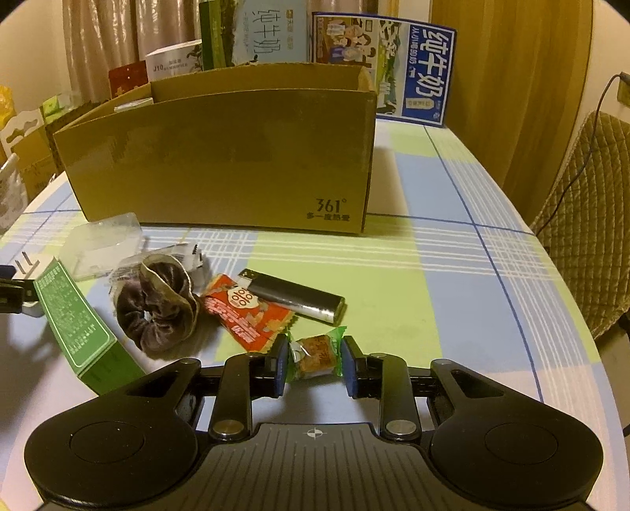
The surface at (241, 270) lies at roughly 237 mm from the camera.
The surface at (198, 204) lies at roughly 258 mm from the camera.
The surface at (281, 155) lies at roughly 216 mm from the camera.
